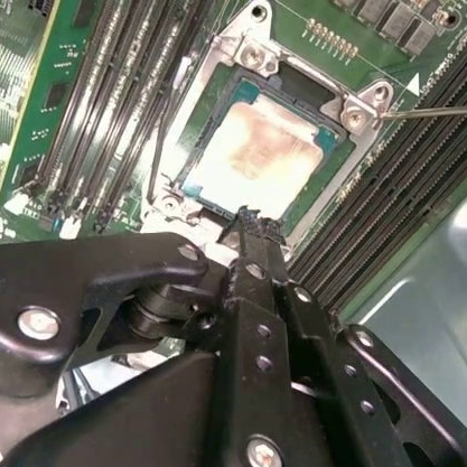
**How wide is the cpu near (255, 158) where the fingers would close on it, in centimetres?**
I'd put it at 4.3 centimetres.

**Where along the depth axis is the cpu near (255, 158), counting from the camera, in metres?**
0.180 metres, roughly.

